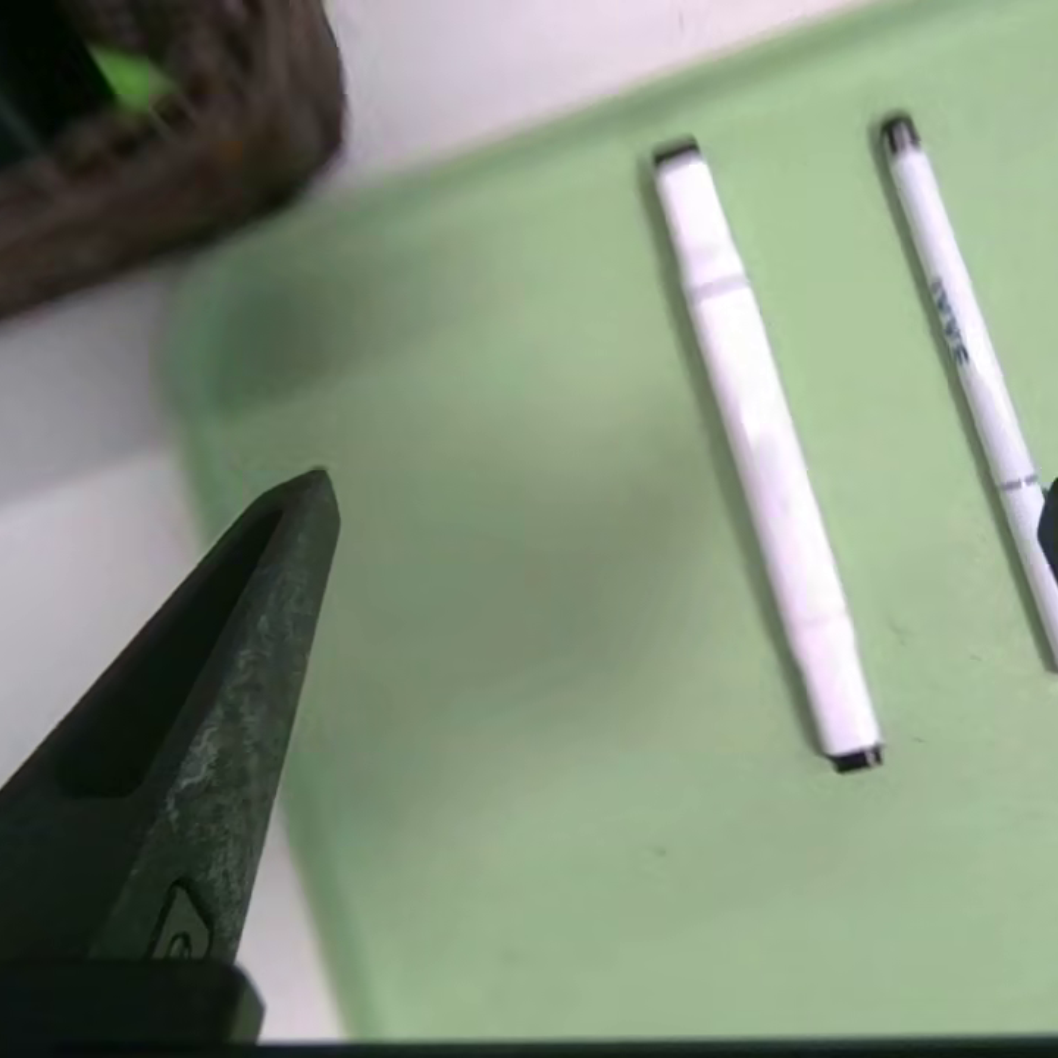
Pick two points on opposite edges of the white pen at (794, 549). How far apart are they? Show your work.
Real size ≈ 15.3 cm
Endpoints: (674, 144), (860, 769)
Size in pixels = √((860 - 674)² + (769 - 144)²) = 652 px
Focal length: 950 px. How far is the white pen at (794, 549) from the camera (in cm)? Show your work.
Distance = focal length × real size / size in pixels = 950 × 15.3 / 652 = 22.3 cm
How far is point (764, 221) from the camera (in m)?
0.23
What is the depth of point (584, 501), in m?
0.23
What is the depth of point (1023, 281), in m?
0.22
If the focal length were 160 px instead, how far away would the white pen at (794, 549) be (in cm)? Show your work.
Distance = focal length × real size / size in pixels = 160 × 15.3 / 652 = 3.8 cm
